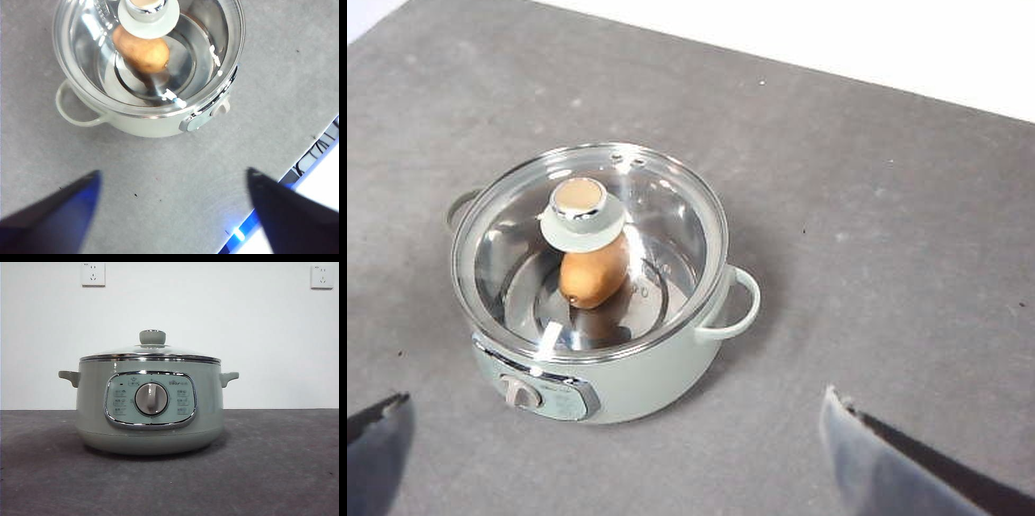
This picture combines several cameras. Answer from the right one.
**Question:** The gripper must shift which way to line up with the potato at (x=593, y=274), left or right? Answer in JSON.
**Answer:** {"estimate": "left"}

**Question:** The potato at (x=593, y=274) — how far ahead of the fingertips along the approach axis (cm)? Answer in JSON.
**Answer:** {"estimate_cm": 38.7}

